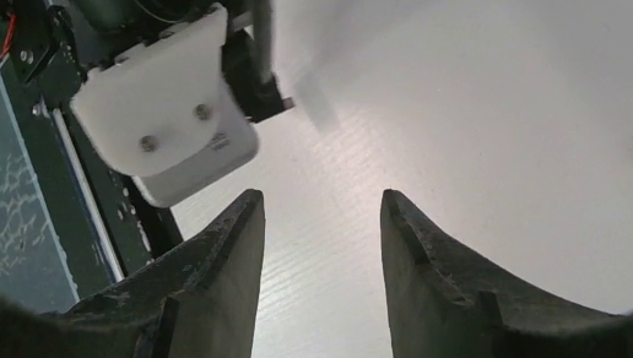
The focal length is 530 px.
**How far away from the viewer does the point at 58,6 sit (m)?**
0.499 metres

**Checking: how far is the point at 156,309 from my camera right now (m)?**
0.072 metres

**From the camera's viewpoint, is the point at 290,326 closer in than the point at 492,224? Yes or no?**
no

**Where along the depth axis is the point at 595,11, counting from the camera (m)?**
0.247 metres

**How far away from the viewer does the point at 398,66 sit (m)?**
0.309 metres

